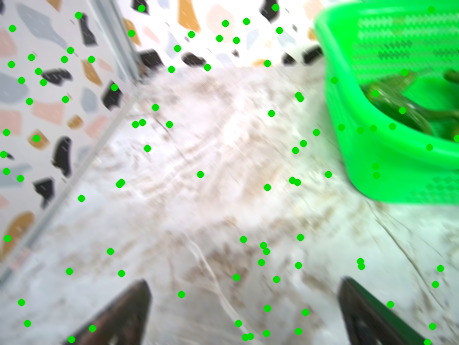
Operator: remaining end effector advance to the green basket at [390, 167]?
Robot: About 7.4 cm.
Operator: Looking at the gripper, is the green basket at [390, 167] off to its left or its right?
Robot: Right.
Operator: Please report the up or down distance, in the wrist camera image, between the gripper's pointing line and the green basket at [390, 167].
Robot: Up by 2.8 cm.
